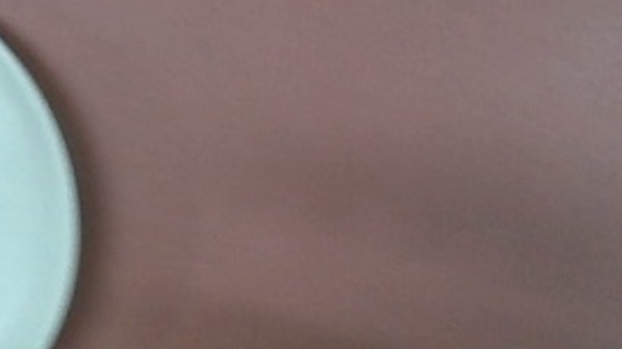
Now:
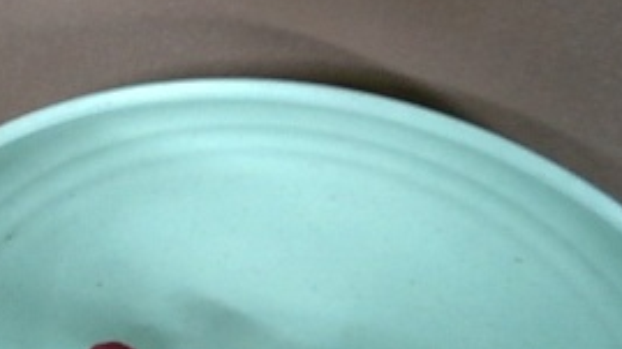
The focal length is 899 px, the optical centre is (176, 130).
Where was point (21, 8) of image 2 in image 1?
out of view
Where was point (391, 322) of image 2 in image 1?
out of view
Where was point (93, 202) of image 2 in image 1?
out of view
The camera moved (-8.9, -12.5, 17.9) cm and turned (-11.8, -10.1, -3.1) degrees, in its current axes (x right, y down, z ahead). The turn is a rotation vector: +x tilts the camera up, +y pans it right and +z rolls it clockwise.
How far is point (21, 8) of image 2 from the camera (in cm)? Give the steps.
Same point in image 1: out of view, so can't triangulate
Depth ≈ 17.4 cm
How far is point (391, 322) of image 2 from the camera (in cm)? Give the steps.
Same point in image 1: out of view, so can't triangulate
Depth ≈ 17.3 cm
